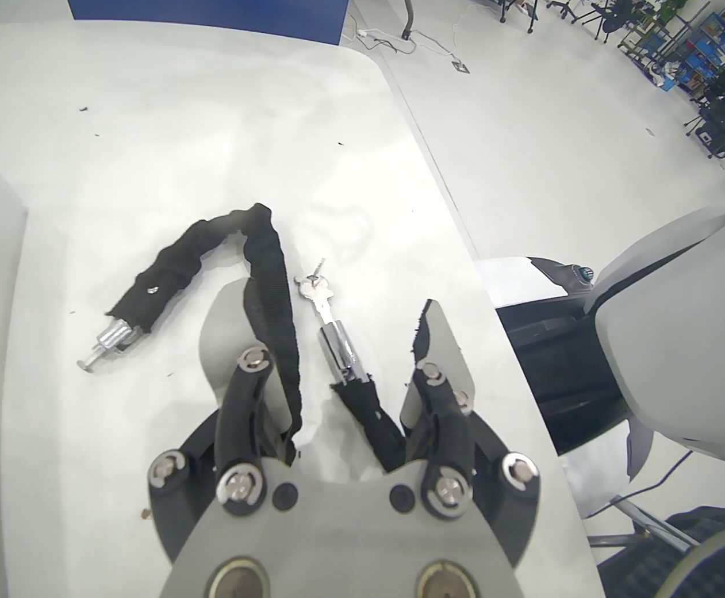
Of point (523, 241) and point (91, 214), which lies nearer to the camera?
point (91, 214)

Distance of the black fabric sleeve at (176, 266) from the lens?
180 mm

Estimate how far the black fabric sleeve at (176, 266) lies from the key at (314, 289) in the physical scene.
99 mm

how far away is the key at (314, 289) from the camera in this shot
216 mm

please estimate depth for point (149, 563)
120 mm

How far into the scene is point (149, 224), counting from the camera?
199 mm

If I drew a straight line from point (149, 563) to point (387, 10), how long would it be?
3149 mm

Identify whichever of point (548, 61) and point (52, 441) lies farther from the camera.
point (548, 61)

